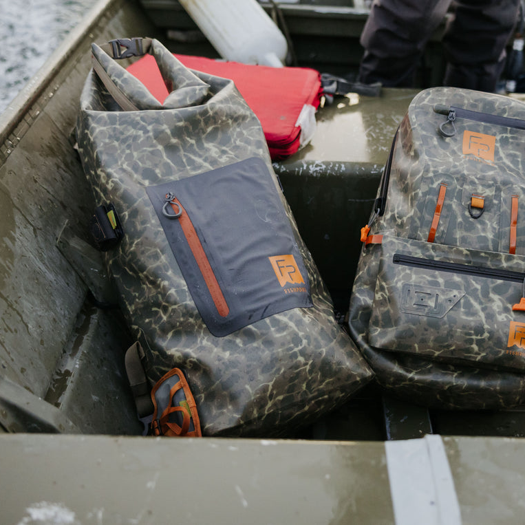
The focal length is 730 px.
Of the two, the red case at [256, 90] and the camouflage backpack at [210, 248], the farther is the red case.
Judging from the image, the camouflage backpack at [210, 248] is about 577 mm long.
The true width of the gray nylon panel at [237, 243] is 215 mm.
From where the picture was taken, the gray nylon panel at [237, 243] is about 1002 mm away.
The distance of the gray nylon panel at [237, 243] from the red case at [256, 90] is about 434 mm.
